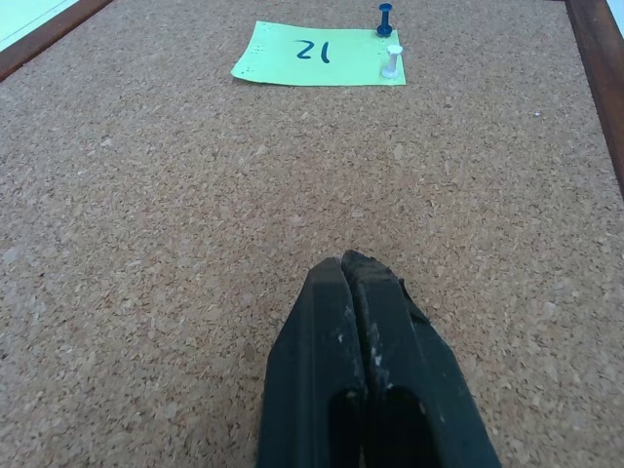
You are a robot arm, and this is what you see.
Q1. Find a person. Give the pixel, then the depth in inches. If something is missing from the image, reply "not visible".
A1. not visible

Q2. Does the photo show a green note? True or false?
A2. True

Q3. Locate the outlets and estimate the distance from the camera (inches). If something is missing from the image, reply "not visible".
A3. not visible

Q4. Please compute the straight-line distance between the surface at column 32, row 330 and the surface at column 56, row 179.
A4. Approx. 2.3 inches

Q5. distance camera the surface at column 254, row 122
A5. Approx. 5.8 inches

